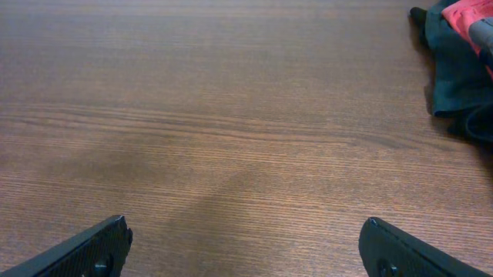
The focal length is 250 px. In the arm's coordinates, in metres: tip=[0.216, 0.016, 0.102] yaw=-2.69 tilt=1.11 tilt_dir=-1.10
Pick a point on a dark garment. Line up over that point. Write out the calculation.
Dark garment: at (463, 92)
Going straight down, the gripper lands: below the picture
Gap right in the picture: about 0.247 m
Gap up in the picture: about 0.190 m
Picture right, in the arm's axes = (cos(yaw), sin(yaw)) = (cos(-2.69), sin(-2.69)) = (-0.900, -0.436)
Picture up, in the arm's axes = (-sin(yaw), cos(yaw)) = (0.436, -0.900)
Move = gap right * picture right + gap up * picture up = 0.247 * (-0.900, -0.436) + 0.190 * (0.436, -0.900) = (-0.139, -0.279) m
Goal = tip + move = (0.216, 0.016) + (-0.139, -0.279) = (0.077, -0.263) m
Distance to move = sqrt((-0.139)^2 + (-0.279)^2) = 0.312 m
Lined up to begin with (within 0.02 m)? 0.312 >= 0.02, so no
